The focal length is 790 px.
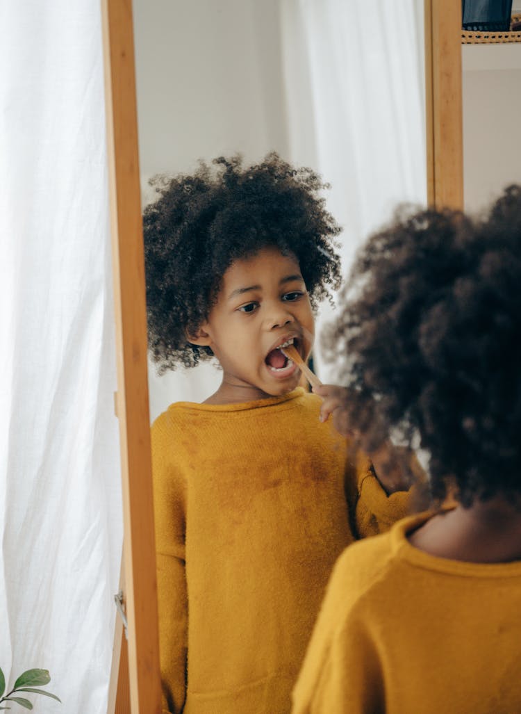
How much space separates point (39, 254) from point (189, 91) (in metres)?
0.44

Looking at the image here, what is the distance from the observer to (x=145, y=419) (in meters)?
1.01

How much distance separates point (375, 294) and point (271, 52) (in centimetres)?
53

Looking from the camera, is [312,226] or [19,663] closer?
[312,226]

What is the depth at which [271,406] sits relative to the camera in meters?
1.09

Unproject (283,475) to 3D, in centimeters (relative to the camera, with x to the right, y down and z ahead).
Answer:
(3, 16, 107)

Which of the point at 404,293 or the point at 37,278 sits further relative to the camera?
the point at 37,278

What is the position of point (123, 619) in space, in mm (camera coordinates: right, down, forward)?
(-198, 379, 1137)

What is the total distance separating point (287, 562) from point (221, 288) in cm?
38

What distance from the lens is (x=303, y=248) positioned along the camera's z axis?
1.09 metres

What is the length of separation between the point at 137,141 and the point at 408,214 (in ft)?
1.28

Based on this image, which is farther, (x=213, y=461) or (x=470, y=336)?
(x=213, y=461)

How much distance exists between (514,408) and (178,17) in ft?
2.34

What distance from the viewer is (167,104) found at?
1.03m

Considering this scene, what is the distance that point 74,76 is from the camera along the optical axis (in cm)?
129

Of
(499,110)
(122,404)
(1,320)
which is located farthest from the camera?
(499,110)

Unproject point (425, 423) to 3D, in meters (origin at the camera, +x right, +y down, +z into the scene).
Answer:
(0.14, 0.05, 0.65)

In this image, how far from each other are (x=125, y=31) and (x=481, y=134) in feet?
3.95

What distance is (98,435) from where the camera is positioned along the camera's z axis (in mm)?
1355

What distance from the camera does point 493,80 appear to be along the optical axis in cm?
195

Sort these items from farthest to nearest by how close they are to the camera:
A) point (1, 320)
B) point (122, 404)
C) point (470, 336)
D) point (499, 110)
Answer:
1. point (499, 110)
2. point (1, 320)
3. point (122, 404)
4. point (470, 336)

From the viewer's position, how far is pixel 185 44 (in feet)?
3.42

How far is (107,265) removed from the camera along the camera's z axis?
51.9 inches
